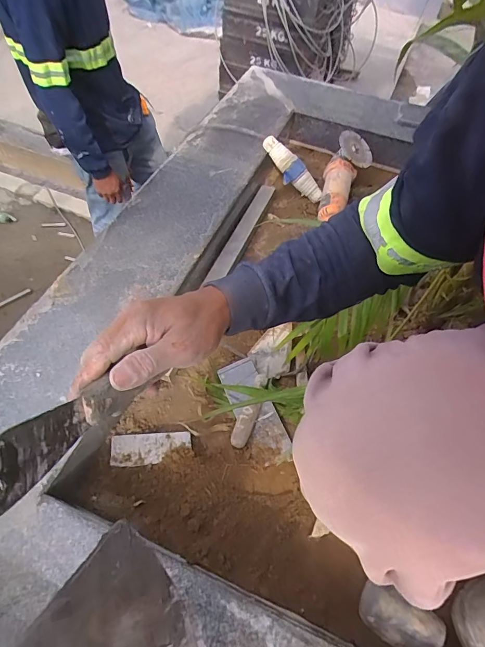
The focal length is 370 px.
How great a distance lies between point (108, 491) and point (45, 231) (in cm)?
222.2

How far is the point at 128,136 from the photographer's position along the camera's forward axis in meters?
1.42

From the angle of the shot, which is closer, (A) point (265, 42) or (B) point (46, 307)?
(B) point (46, 307)

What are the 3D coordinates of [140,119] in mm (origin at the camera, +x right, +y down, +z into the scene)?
(-404, -811, 1482)

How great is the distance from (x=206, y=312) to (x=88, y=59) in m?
1.21

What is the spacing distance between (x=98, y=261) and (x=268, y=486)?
52.2cm

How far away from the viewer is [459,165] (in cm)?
23.5

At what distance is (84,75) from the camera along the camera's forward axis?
3.853ft

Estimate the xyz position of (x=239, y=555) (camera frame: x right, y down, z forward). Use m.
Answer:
(-0.004, 0.348, 0.559)

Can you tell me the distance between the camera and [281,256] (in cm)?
36.6

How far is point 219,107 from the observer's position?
42.29 inches

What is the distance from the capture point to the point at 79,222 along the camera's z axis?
232.0 cm

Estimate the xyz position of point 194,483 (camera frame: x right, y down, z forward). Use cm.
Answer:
(-7.6, 25.5, 59.7)

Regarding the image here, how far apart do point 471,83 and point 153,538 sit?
636mm

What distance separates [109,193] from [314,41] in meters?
1.72

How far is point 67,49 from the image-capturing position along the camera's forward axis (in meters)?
1.07

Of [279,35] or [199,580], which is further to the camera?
[279,35]

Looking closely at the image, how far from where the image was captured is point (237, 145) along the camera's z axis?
968mm

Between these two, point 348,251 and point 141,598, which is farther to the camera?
point 348,251

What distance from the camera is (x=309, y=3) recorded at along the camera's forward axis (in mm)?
2031

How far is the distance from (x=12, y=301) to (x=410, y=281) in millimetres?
2123

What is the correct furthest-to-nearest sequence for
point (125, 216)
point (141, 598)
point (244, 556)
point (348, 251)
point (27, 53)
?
1. point (27, 53)
2. point (125, 216)
3. point (244, 556)
4. point (348, 251)
5. point (141, 598)

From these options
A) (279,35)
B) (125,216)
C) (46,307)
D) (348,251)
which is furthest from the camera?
(279,35)
